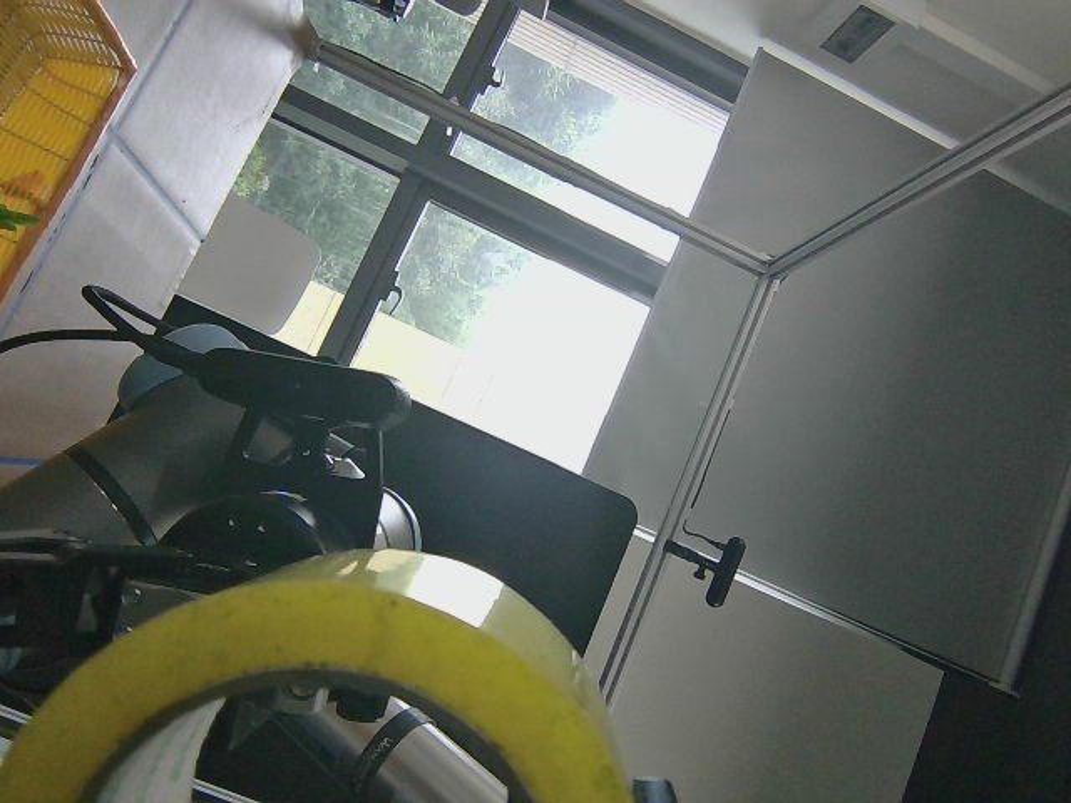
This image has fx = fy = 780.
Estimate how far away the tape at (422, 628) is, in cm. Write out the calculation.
Actual size ≈ 8.5 cm
Opposite edges: (71, 676), (588, 676)
Size in pixels = 588 - 71 = 517 px
Distance from the camera = focal length × actual size / size in pixels = 780 × 8.5 / 517 = 12.8 cm
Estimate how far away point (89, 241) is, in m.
0.936
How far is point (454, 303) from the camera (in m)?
2.854
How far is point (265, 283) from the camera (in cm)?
237.2
